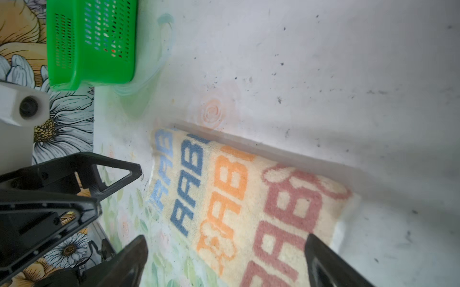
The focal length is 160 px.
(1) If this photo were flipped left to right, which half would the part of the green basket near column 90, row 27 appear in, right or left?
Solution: Right
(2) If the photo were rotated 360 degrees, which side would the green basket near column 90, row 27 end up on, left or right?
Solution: Left
